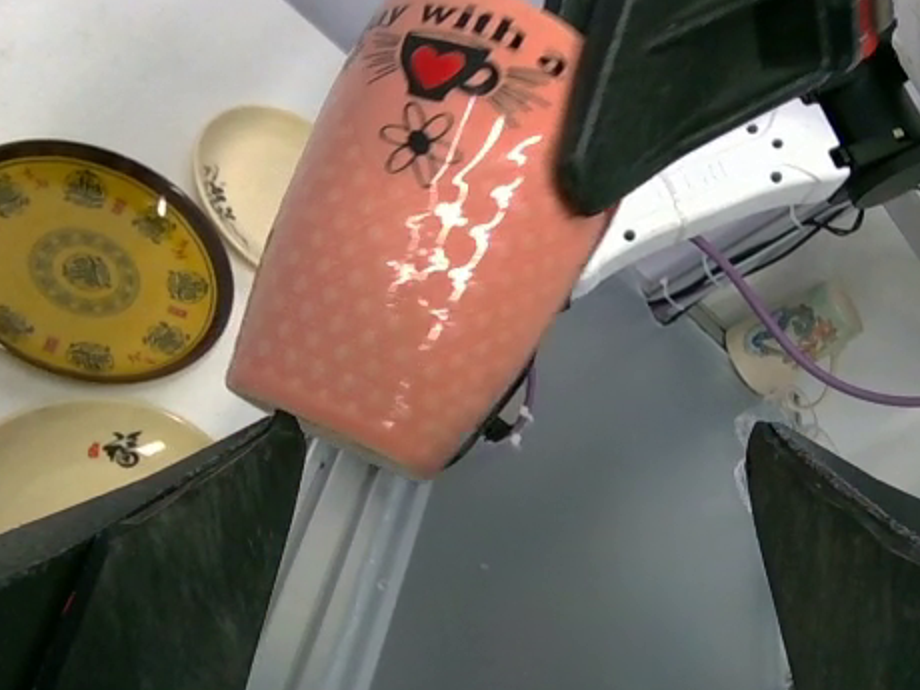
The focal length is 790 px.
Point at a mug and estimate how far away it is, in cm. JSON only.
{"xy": [429, 247], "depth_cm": 13.8}
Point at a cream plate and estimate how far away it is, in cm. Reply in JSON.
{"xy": [251, 145], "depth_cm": 54.9}
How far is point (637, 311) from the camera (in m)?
0.840
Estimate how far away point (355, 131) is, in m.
0.144
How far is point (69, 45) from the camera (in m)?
0.488
